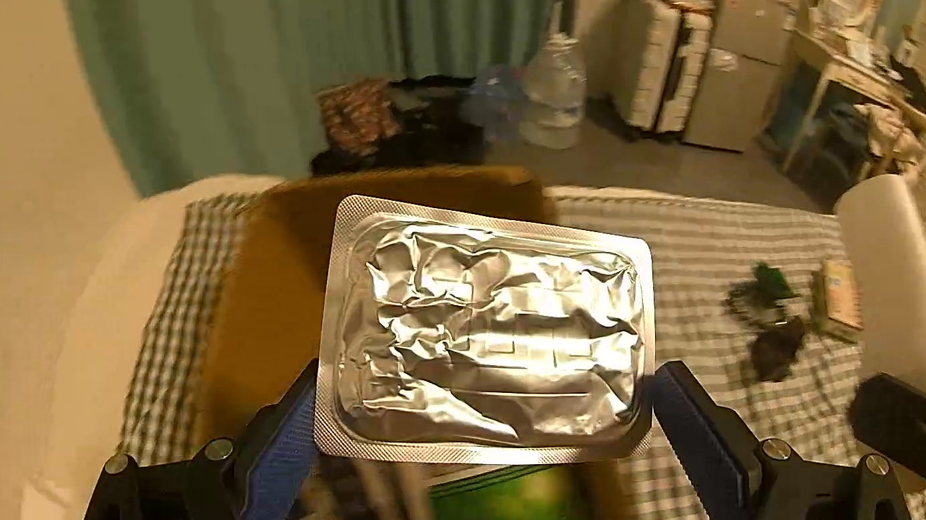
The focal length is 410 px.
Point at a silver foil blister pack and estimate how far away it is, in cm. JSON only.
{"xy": [473, 338], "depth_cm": 10.7}
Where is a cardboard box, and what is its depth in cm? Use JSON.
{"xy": [270, 308], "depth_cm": 26.6}
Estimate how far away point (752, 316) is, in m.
0.395
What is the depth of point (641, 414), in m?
0.108
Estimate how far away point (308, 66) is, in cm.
108.0
